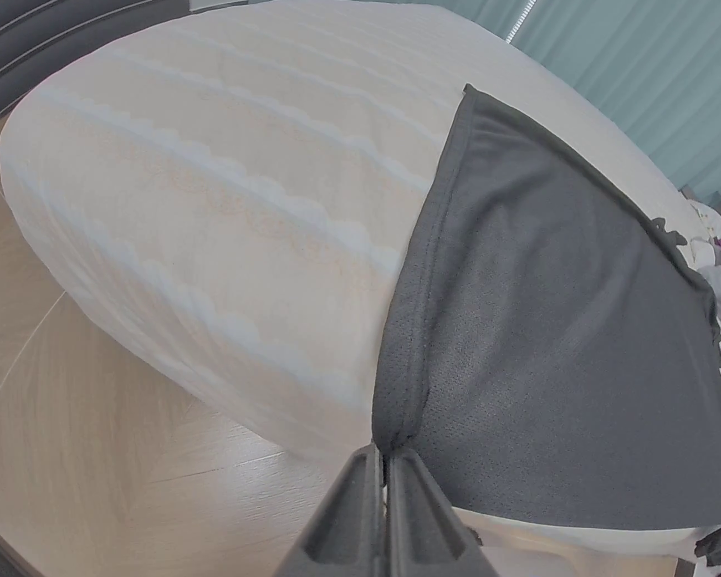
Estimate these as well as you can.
Say the depth of the spot at (256, 251). In centimetres, please. Round it. -> Around 15 cm
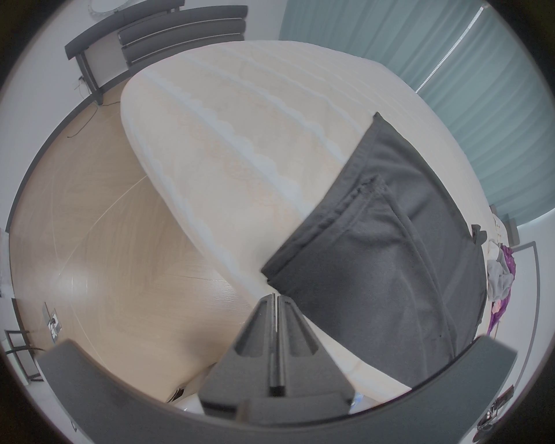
Say the depth of the spot at (322, 194). In centimetres, please. Round it. -> Around 13 cm
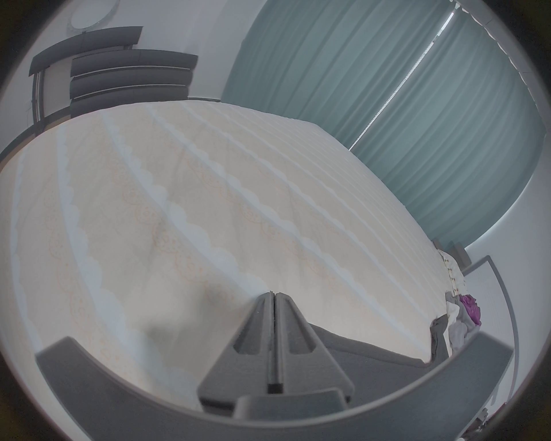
Say the depth of the spot at (375, 99). In centimetres, please. Round it. -> Around 81 cm
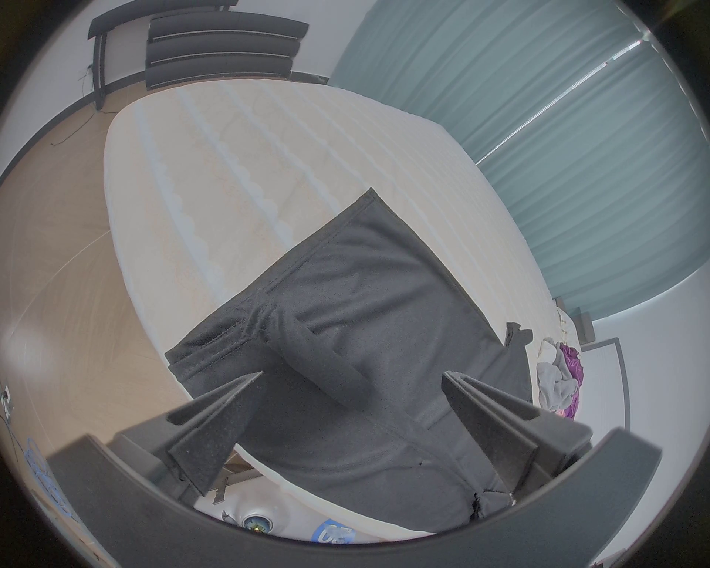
Say the depth of the spot at (279, 376). In centimetres, please. Round it. -> Around 13 cm
